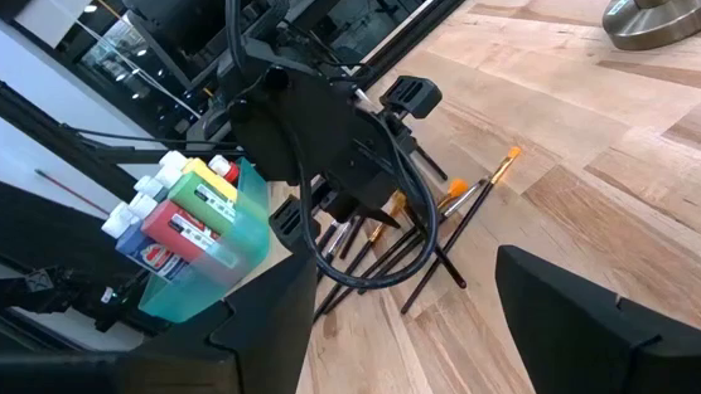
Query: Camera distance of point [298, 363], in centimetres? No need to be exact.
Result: 9 cm
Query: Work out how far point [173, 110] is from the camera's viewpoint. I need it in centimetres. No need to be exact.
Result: 372 cm
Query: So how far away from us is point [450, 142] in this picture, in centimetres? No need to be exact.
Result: 43 cm
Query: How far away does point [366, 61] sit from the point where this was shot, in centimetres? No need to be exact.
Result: 80 cm
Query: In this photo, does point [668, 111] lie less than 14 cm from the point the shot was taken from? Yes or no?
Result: no
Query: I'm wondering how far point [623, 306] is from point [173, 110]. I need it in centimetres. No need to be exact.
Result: 407 cm
